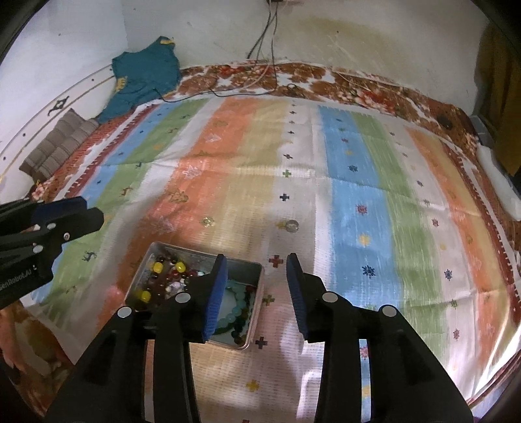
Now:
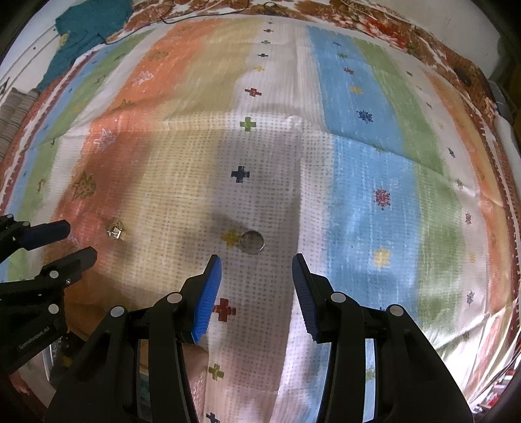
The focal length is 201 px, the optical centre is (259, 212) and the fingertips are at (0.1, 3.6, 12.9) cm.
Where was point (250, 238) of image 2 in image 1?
[291, 224]
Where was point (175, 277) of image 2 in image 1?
[248, 244]
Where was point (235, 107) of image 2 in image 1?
[279, 164]
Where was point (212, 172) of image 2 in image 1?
[269, 195]
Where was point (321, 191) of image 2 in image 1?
[326, 206]
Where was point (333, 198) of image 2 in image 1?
[332, 209]
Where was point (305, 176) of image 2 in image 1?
[317, 198]
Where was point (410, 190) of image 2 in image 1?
[381, 205]
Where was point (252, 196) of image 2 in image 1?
[291, 207]
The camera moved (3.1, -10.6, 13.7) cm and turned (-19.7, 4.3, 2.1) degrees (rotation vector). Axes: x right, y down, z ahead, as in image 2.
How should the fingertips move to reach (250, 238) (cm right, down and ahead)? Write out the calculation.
Same point in image 1: (291, 224)
Lens distortion: small
Corrected for the turn = (291, 224) rotated by (19.7, -4.3, -2.1) degrees = (276, 153)
Disparity in y = 153 - 238 = -85 px
Pixels from centre = 153 - 212 = -59 px
Depth = (focal length · move down - pixels from centre · move ahead) / disparity = (201 · (-10.6) - (-59) · 13.7) / (-85) = (-2130.6 - (-808.3)) / (-85) = -1322.3 / (-85) = 15.6 cm
Right of the camera = (x - centre x) · depth / focal length = (250 - 259) · 15.6 / 201 = -0.7 cm
Down from the camera = (y - centre y) · depth / focal length = (238 - 212) · 15.6 / 201 = 2.0 cm
From the fingertips = (right, down, depth) - fingertips = (-0.7, 2.0, 15.6) - (0.1, 3.6, 12.9) = (-0.8, -1.6, 2.7) cm
Is that point where the fingertips would close? no
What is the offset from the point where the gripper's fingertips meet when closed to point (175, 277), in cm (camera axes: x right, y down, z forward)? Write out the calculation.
Same point in image 1: (248, 244)
Lens distortion: noticeable, but triangulation still works here
Corrected for the turn = (248, 244) rotated by (19.7, -4.3, -2.1) degrees = (232, 175)
Disparity in y = 175 - 277 = -102 px
Pixels from centre = 175 - 212 = -37 px
Depth = (focal length · move down - pixels from centre · move ahead) / disparity = (201 · (-10.6) - (-37) · 13.7) / (-102) = (-2130.6 - (-506.9)) / (-102) = -1623.7 / (-102) = 15.9 cm
Right of the camera ≈ -7.4 cm
Down from the camera ≈ 5.7 cm
From the fingertips = (right, down, depth) - fingertips = (-7.4, 5.7, 15.9) - (0.1, 3.6, 12.9) = (-7.5, 2.1, 3.0) cm
Is that point where the fingertips would close? no
